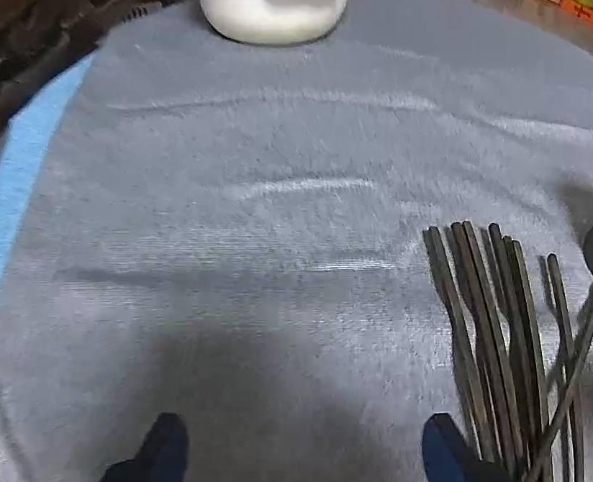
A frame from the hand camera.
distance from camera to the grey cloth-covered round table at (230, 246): 0.269 m
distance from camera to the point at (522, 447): 0.195 m
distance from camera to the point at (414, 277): 0.264 m
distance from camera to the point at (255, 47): 0.445 m
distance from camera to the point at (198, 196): 0.295 m
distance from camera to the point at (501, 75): 0.472 m
